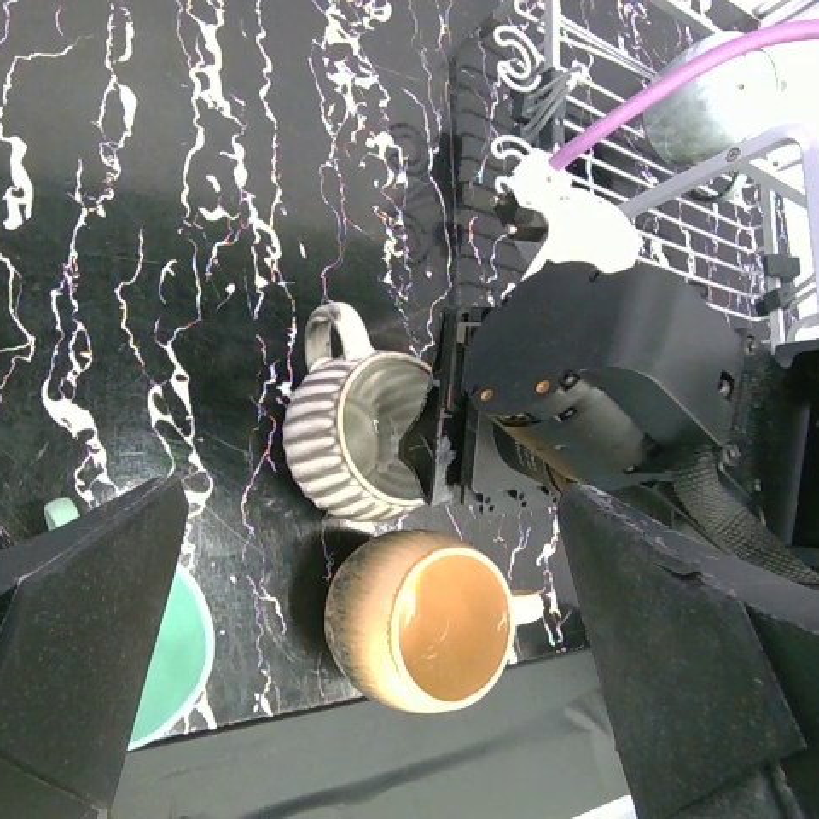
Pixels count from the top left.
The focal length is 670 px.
- In a NumPy image array indexed as img[row, col] with row 0 at the top, is the row index of the handle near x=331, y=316 smaller than that of the tan cup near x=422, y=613?
- yes
- If you crop this photo a little at a time from the bottom edge, which of the handle or the tan cup gets cut off first?
- the tan cup
